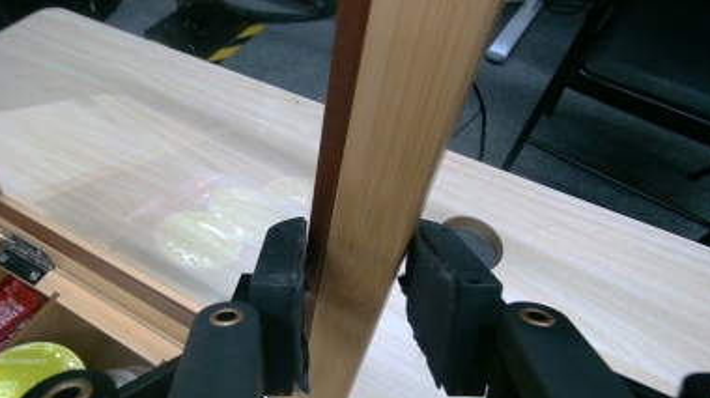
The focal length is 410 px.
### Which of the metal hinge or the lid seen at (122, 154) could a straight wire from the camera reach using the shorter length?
the metal hinge

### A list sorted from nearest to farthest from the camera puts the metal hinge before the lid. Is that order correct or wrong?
correct

